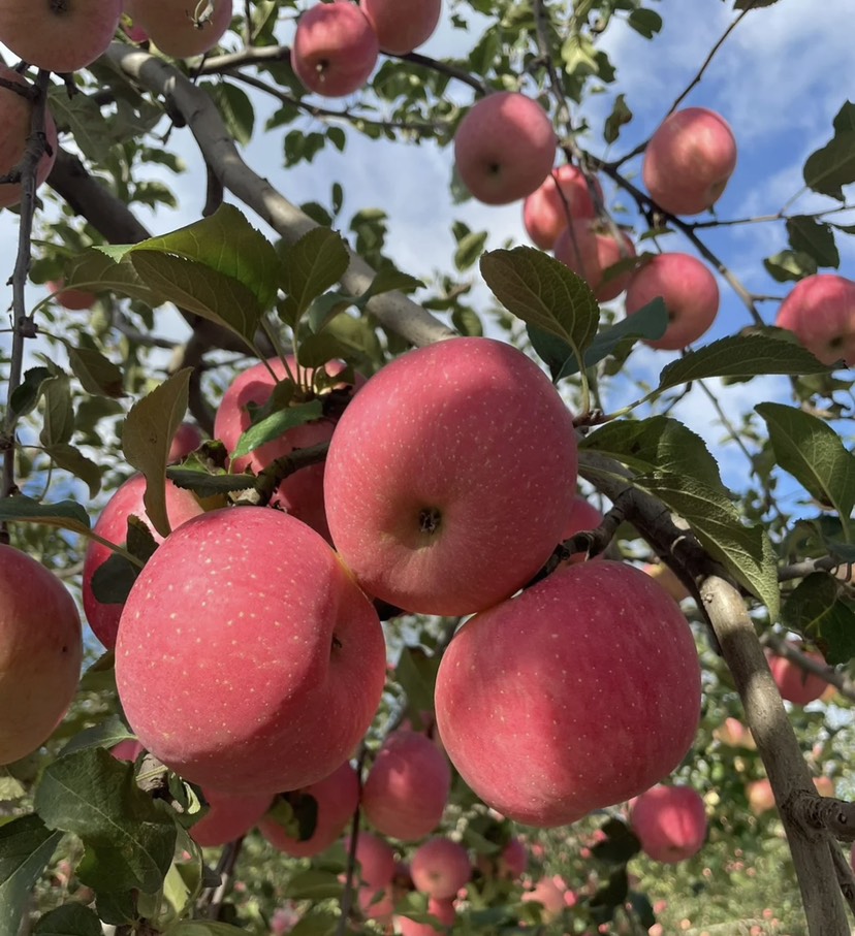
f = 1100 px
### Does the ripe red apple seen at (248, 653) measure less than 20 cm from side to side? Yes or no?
Yes.

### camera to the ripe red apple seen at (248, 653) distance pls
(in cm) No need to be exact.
~32 cm.

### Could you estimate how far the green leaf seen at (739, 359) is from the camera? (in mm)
~360 mm.

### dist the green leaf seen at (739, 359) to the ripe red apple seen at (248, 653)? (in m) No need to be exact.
~0.18 m.

